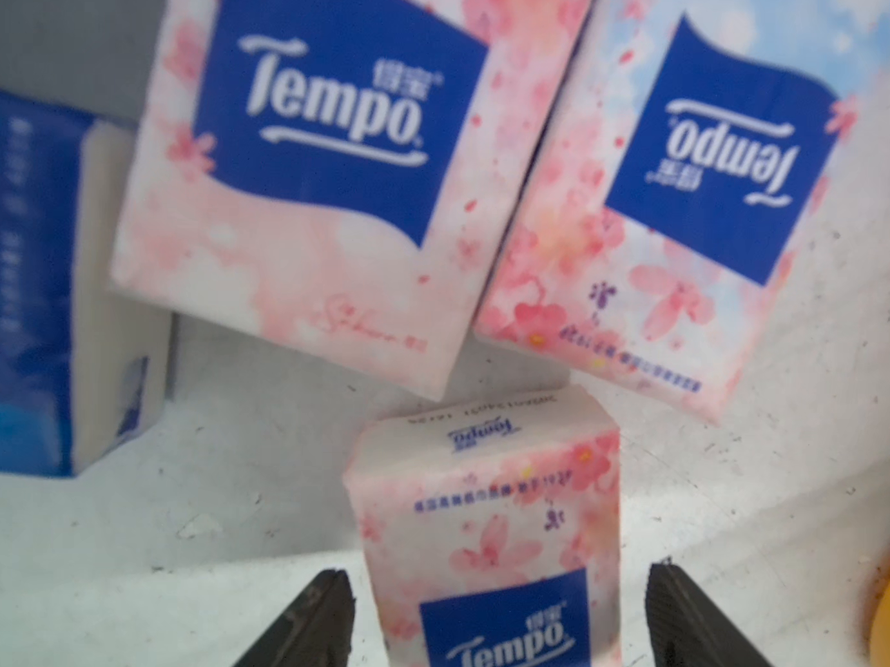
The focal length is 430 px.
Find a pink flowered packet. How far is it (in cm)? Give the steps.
Location: (485, 488)
Edges: (366, 557), (619, 554)
Apparent span = √((619 - 366)² + (557 - 554)²) = 253 px
True span ≈ 4.3 cm
Distance = focal length · true span / apparent span = 430 · 4.3 / 253 = 7.3 cm
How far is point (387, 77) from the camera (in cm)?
5.7
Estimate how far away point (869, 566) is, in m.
0.132
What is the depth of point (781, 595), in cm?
13.0
